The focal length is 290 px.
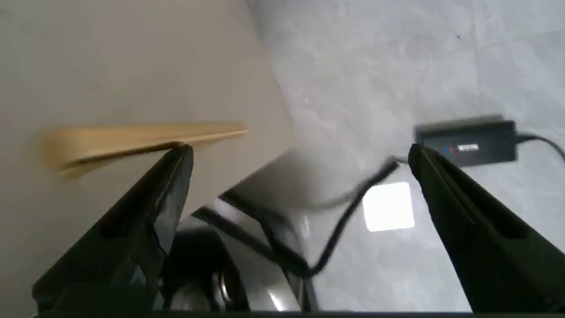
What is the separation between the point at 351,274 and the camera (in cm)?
82.3

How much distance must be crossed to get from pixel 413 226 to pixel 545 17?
57.2 centimetres

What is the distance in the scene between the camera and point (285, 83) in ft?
2.540

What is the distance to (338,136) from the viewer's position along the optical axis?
76.8 cm

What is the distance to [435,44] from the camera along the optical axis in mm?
702

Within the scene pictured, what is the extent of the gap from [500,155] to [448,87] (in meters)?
0.198

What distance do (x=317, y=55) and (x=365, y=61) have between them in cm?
12.3

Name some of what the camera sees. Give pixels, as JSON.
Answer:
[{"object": "gold handle", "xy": [141, 140]}]

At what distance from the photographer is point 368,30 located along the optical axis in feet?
2.371

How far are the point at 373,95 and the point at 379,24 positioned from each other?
0.577 ft

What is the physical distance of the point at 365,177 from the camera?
768 mm

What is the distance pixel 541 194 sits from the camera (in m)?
0.695

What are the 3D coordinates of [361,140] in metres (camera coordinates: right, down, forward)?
(0.212, -0.048, 0.759)

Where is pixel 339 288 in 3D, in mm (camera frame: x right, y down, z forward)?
(170, 380, 838)

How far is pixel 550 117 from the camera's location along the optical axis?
2.202ft
